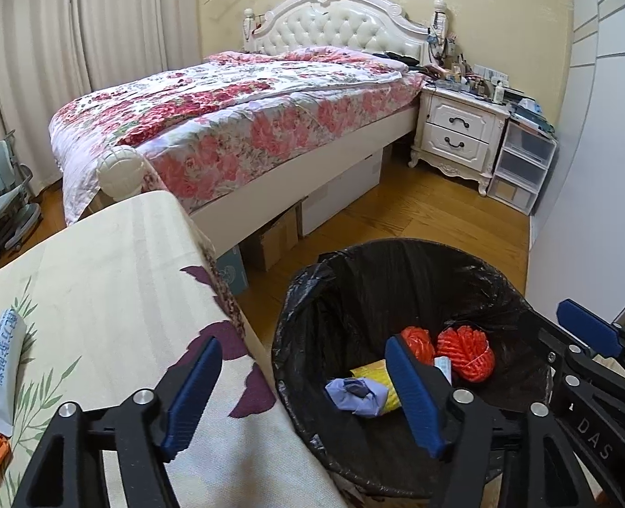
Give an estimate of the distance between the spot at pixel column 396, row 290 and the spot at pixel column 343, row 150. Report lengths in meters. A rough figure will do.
0.86 m or so.
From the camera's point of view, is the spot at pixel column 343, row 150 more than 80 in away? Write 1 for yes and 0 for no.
0
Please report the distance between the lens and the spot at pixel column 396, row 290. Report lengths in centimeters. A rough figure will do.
I'd estimate 32 cm.
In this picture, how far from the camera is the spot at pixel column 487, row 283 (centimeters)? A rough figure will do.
I'd estimate 29 cm.
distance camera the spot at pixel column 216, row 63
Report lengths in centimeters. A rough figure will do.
The depth is 187 cm.
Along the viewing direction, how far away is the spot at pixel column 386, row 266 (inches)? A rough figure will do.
Depth: 13 in.
